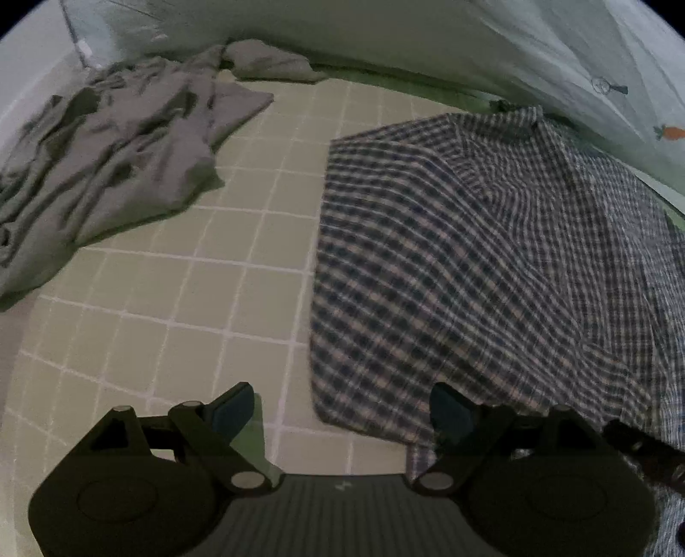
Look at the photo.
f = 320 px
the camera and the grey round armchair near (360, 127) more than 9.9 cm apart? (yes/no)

I can't see the grey round armchair here.

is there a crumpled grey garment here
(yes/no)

Yes.

